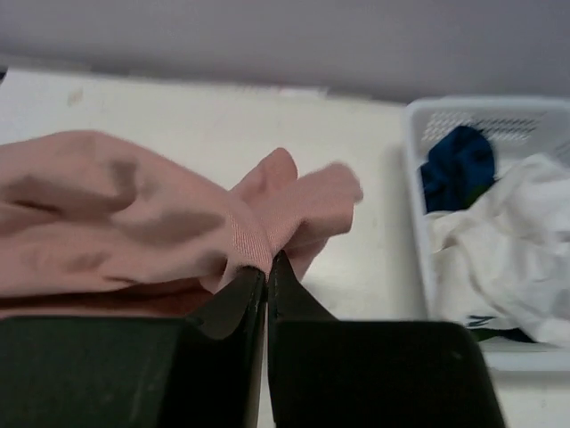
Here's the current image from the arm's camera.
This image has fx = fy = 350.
farther of the spot at 409,172 and the spot at 556,231: spot at 409,172
deeper of the spot at 522,95 and the spot at 473,173: spot at 522,95
camera depth of the spot at 414,402 (m): 0.030
less depth (the spot at 283,297 vs the spot at 78,44): spot at 283,297
the spot at 78,44 to the spot at 409,172 dist (m): 0.612
